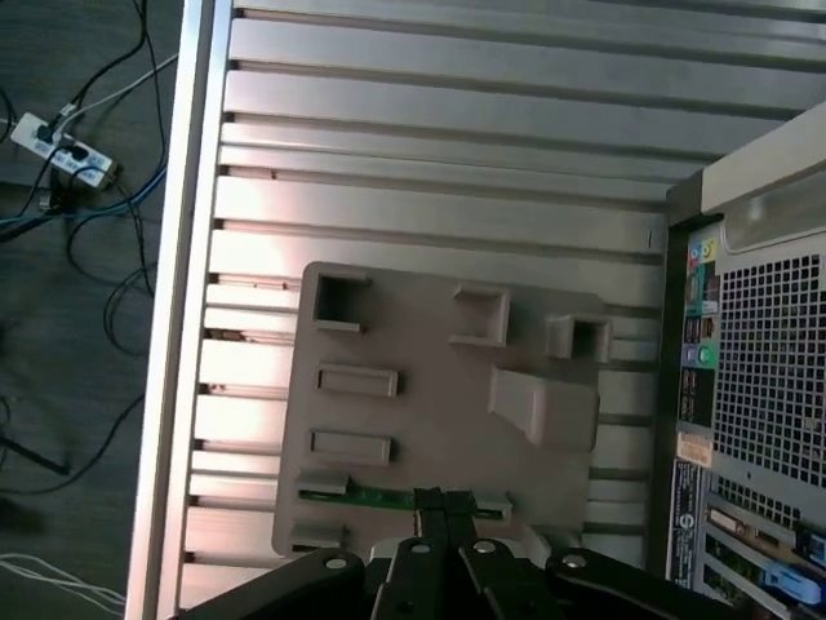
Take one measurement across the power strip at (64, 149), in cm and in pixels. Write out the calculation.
True size ≈ 7.8 cm
Edge pixels: (55, 166), (72, 137)
Size in the image = √((72 − 55)² + (166 − 137)²) = 34 px
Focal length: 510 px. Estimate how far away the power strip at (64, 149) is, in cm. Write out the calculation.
Depth = focal length × true size / size in the image = 510 × 7.8 / 34 = 117.0 cm
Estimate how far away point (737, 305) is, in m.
0.304
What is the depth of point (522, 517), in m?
0.360
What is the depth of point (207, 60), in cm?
37.5
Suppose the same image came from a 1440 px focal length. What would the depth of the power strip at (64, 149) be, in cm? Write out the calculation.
Depth = focal length × true size / size in the image = 1440 × 7.8 / 34 = 330.4 cm
